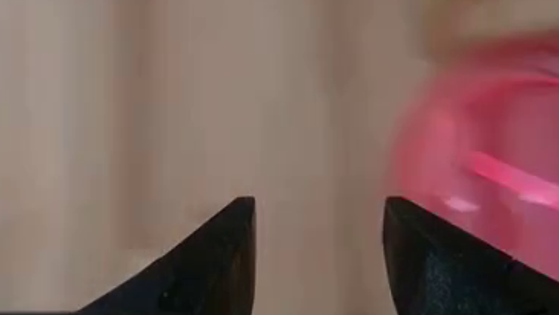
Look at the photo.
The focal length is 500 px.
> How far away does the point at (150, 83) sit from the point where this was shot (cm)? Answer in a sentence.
The range from the camera to the point at (150, 83) is 31.7 cm.
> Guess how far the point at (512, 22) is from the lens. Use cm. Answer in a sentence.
The range from the camera to the point at (512, 22) is 26.3 cm.
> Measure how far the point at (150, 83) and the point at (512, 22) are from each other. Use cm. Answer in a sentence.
Measured point to point, the point at (150, 83) and the point at (512, 22) are 21.7 cm apart.
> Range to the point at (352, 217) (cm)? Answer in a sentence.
The point at (352, 217) is at a depth of 29.3 cm.
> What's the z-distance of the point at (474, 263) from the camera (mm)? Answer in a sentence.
The point at (474, 263) has a depth from the camera of 74 mm.
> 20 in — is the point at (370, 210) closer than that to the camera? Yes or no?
Yes
